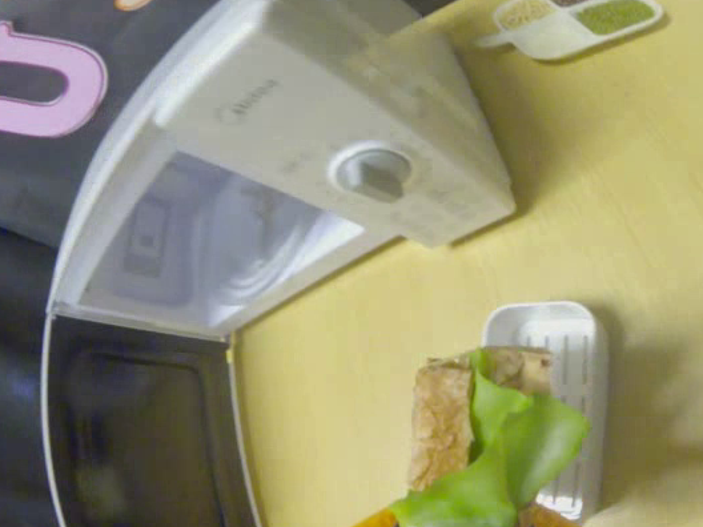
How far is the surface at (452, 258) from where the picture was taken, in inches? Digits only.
13.6
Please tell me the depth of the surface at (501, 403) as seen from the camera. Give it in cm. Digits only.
10.1
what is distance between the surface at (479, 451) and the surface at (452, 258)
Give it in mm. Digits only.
260
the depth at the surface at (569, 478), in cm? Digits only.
19.7
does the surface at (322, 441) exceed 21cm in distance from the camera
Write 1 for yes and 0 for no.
1
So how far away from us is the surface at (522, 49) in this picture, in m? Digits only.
0.352
